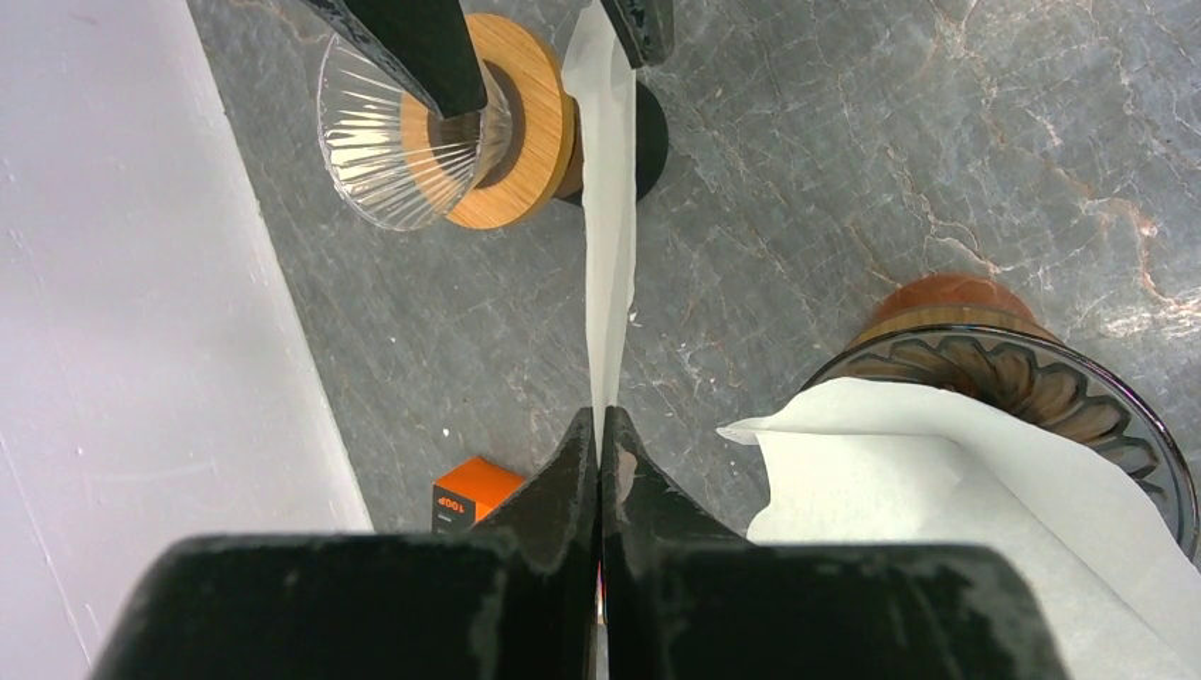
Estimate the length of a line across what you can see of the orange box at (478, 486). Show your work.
Physical size ≈ 6.9 cm
Edge pixels: (432, 517), (504, 469)
Size in the image = √((504 - 432)² + (517 - 469)²) = 87 px
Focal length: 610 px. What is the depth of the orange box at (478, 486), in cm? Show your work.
Depth = focal length × physical size / size in the image = 610 × 6.9 / 87 = 48.4 cm
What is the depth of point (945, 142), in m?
0.329
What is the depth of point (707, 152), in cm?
39.1
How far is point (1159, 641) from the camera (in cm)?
15.5
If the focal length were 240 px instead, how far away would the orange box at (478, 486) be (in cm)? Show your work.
Depth = focal length × physical size / size in the image = 240 × 6.9 / 87 = 19.0 cm
